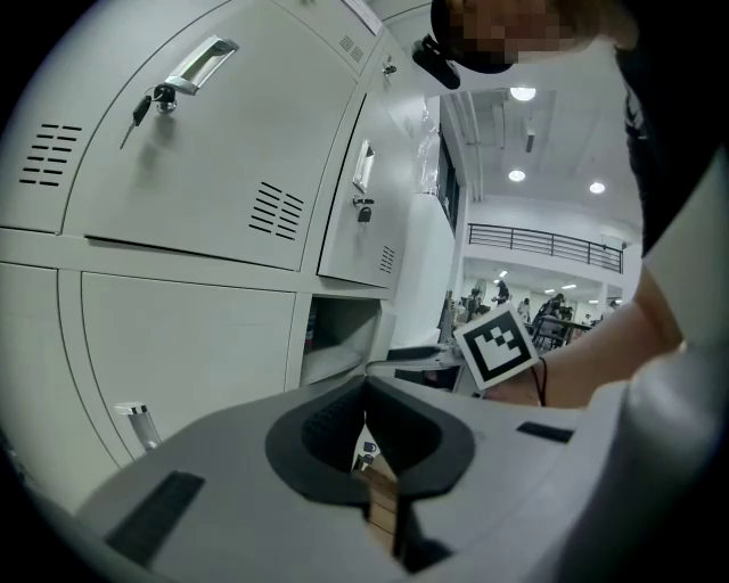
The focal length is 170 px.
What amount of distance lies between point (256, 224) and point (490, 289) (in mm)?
6143

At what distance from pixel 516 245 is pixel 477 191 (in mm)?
2277

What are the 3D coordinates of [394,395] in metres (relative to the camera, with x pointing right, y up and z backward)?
(0.017, -0.054, -0.080)

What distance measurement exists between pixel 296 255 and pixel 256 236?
0.06 metres

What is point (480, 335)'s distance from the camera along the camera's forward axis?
0.14 metres

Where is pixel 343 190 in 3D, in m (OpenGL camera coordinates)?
(-0.031, 0.170, -0.264)

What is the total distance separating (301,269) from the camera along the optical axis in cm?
24.7

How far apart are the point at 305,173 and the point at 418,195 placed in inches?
16.62

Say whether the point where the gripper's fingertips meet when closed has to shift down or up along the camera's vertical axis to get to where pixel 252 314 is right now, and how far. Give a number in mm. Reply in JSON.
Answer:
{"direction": "up", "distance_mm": 24}

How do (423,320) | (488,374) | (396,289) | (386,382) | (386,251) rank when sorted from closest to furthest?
(386,382)
(488,374)
(386,251)
(396,289)
(423,320)

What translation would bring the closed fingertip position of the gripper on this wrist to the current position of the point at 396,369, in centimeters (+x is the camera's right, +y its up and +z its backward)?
(3.4, -4.0, -8.4)

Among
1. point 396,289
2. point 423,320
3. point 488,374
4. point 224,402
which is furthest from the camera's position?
point 423,320

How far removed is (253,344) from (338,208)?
240 millimetres

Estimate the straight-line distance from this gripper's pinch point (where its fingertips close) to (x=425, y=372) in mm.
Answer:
102

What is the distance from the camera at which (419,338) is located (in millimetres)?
627

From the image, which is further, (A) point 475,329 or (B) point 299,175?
(B) point 299,175

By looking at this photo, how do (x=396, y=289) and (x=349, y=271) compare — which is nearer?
(x=349, y=271)

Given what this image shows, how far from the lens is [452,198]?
423.0 cm

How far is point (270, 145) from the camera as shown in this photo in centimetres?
16.2

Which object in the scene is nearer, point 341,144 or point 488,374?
point 488,374

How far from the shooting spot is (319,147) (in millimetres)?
216

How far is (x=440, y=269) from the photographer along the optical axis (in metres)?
0.68

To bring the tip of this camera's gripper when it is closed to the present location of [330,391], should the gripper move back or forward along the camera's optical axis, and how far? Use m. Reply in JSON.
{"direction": "back", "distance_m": 0.025}

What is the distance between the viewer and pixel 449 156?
143.88 inches

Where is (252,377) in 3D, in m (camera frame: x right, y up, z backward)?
(-0.157, -0.123, -0.209)

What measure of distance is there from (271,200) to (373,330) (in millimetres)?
448

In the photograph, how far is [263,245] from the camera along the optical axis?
0.19m
